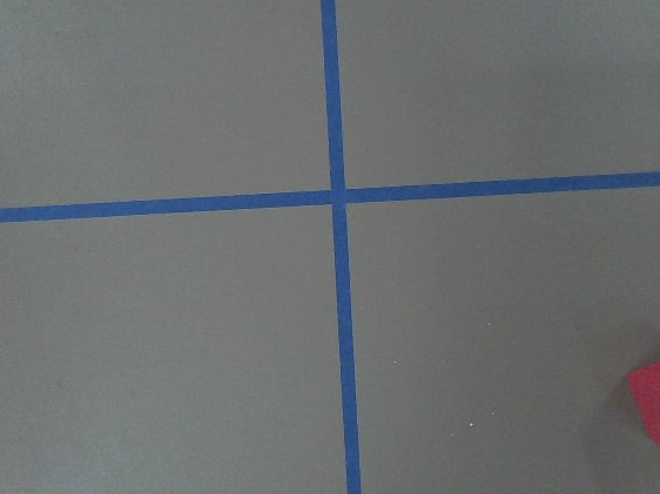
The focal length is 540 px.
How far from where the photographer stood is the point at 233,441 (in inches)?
15.17

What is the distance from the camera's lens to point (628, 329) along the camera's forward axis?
38.4 centimetres

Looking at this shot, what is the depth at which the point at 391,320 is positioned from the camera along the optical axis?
15.11 inches

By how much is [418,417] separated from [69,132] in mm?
318

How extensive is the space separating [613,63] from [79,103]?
1.221ft

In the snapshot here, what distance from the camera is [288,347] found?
384 millimetres

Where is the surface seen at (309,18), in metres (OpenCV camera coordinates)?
(-0.014, -0.159, 0.378)

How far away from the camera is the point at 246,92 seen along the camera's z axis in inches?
14.94

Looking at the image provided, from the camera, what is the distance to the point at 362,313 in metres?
0.384

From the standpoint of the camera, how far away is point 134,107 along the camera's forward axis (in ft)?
1.246

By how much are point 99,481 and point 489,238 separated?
0.327 meters

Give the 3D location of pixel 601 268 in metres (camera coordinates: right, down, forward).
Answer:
(0.188, 0.015, 0.383)

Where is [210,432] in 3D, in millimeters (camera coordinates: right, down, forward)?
(-85, 132, 385)

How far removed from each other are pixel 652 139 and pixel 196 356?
35.1 cm

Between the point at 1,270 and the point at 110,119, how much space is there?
0.438 feet

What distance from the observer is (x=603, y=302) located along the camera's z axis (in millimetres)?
383

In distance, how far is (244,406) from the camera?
0.385 metres

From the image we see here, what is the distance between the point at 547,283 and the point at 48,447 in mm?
373
